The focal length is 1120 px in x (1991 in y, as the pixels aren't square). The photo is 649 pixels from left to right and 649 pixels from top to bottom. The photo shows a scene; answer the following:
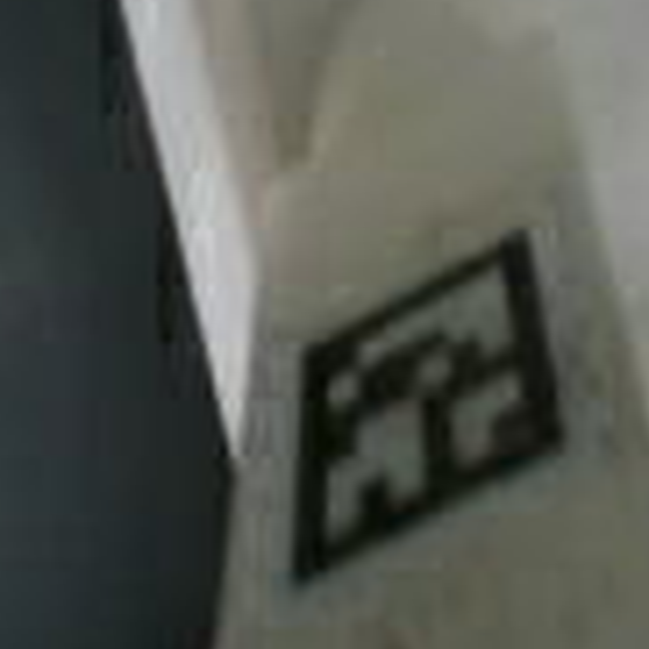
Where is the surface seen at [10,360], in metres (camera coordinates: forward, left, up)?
(0.154, 0.042, -0.003)

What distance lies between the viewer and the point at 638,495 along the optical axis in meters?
0.073

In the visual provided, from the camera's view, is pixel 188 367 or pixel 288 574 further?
pixel 188 367

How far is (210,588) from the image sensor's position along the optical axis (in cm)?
16.2

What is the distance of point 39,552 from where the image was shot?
0.530 feet

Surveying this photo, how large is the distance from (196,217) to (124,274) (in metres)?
0.035

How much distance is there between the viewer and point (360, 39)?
0.457 feet

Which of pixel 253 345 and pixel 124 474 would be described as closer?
pixel 253 345

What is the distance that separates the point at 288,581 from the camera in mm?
82

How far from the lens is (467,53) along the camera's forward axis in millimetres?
137

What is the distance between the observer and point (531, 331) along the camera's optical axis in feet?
0.296

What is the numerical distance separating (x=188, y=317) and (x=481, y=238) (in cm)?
5.8

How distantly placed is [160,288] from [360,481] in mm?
69

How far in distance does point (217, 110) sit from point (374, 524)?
1.68 inches

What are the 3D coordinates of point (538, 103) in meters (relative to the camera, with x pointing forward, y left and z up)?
(0.117, -0.022, 0.013)

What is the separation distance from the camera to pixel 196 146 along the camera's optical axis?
11.6 centimetres

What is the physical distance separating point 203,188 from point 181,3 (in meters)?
0.011

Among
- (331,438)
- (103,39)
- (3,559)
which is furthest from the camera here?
(3,559)

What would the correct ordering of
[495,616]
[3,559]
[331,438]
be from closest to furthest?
[495,616] → [331,438] → [3,559]

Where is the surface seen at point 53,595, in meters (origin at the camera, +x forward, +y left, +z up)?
(0.163, 0.038, -0.022)

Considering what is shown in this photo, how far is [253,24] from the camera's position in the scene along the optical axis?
139 mm

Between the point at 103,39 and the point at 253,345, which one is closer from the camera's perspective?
the point at 253,345

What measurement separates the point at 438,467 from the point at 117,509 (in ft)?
0.279
